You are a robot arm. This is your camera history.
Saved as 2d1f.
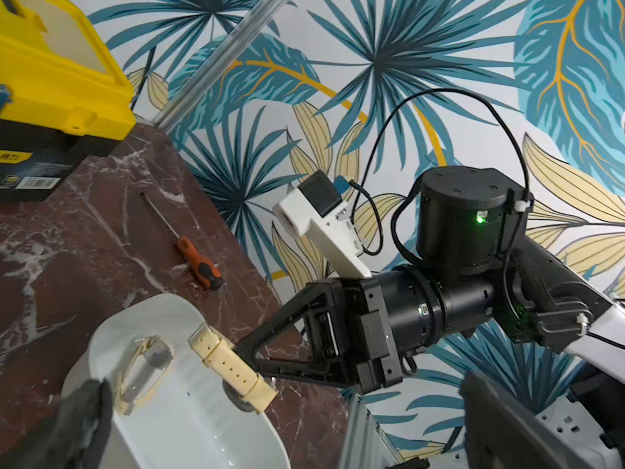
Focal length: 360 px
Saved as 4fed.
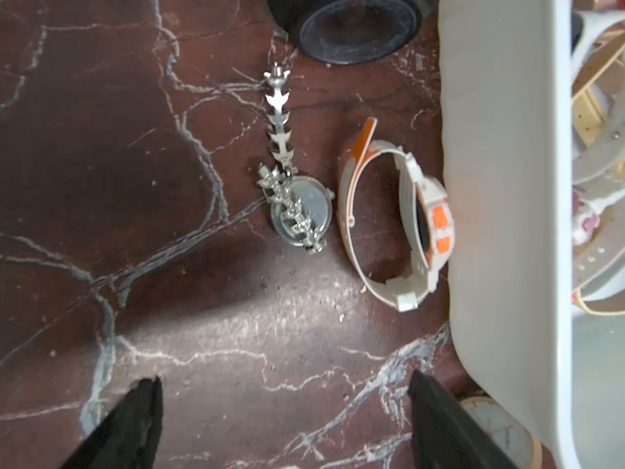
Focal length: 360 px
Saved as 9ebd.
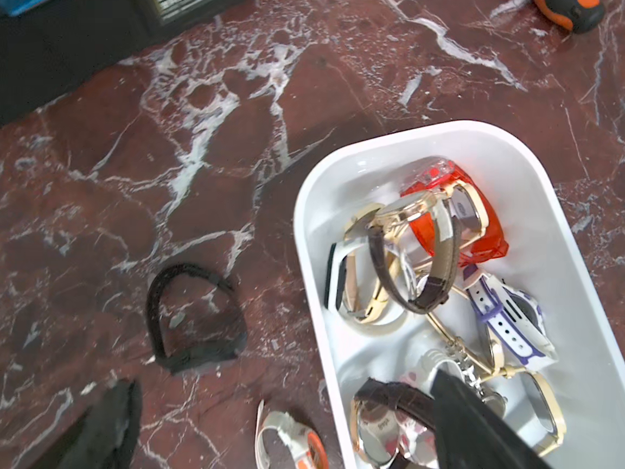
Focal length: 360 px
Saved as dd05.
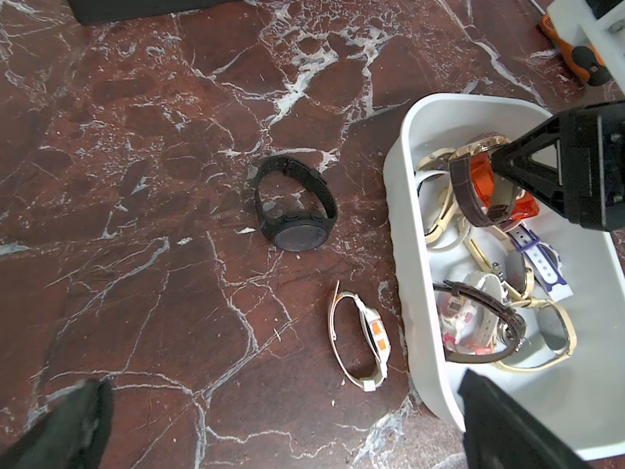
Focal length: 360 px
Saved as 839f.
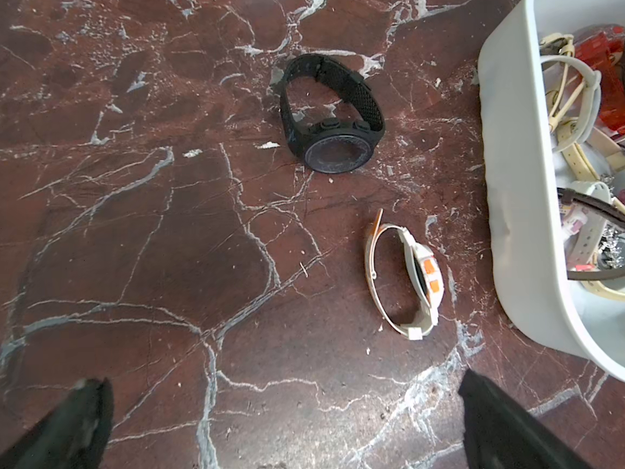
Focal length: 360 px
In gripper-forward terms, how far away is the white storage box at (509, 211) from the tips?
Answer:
13.8 cm
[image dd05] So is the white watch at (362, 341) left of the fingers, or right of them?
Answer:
right
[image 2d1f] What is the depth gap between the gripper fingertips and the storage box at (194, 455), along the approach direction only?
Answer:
16.4 cm
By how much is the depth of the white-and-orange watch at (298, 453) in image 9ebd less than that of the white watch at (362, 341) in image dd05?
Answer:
6.5 cm
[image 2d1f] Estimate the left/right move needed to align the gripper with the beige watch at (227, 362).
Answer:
left: 3.6 cm
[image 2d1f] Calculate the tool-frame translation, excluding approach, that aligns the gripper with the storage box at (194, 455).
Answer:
left: 9.7 cm / down: 32.8 cm
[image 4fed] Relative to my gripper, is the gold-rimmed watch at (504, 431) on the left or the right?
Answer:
right
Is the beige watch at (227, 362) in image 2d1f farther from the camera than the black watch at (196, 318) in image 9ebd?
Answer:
no
